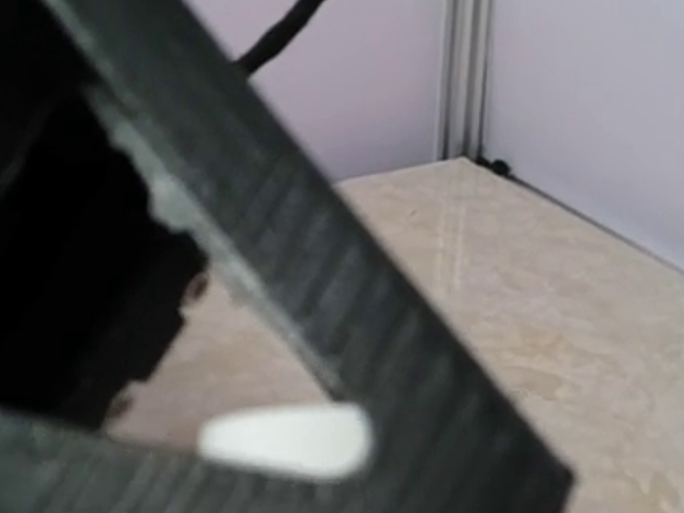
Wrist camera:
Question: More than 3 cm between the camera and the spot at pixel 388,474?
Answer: Yep.

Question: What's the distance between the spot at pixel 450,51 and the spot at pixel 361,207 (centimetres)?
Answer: 21.3

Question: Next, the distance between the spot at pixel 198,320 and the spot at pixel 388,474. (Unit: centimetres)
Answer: 56.5

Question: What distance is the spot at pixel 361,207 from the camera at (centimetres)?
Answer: 80.2

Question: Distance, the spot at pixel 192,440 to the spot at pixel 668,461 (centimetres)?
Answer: 25.9

